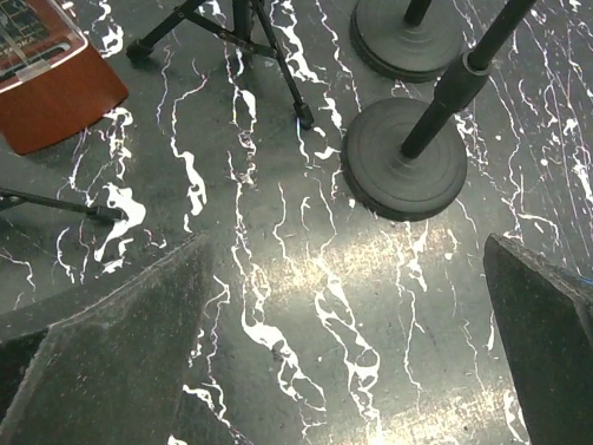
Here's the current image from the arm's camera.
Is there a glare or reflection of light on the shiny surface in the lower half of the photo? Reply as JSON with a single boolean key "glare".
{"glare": true}
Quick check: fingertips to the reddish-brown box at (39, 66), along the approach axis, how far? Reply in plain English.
The approach-axis offset between the TCP and the reddish-brown box at (39, 66) is 17.1 cm.
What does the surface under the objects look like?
Dark and marble-patterned with white veins
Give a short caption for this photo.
Gripper's view of black stands and a reddish-brown object
